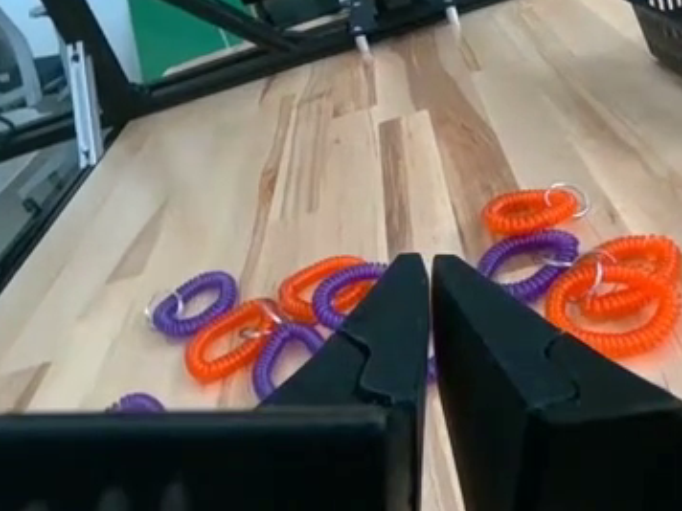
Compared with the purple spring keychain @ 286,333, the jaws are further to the right in the image.
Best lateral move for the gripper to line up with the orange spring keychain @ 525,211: right.
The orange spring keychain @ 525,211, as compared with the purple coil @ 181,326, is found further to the right in the image.
